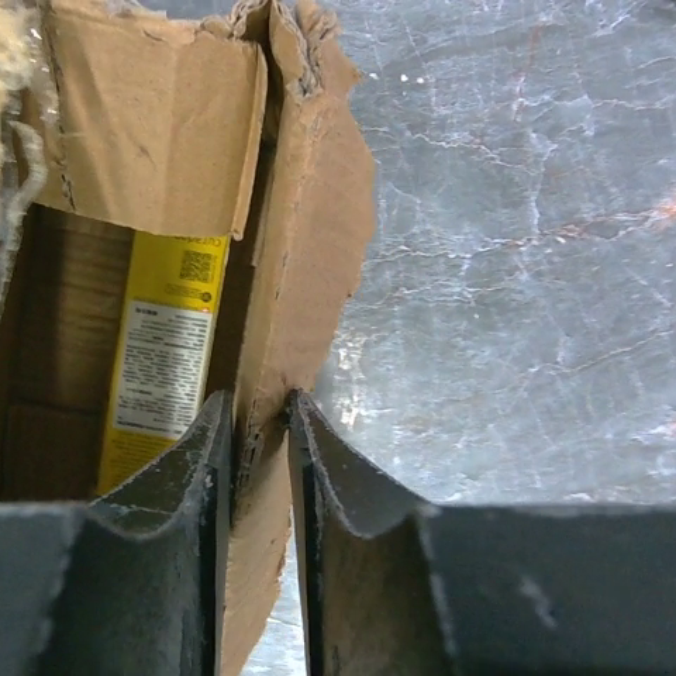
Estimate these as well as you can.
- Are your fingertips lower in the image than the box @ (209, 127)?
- yes
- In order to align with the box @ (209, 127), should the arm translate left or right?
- left
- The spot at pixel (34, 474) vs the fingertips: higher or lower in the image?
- lower
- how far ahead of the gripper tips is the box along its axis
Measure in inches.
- about 1.7 in
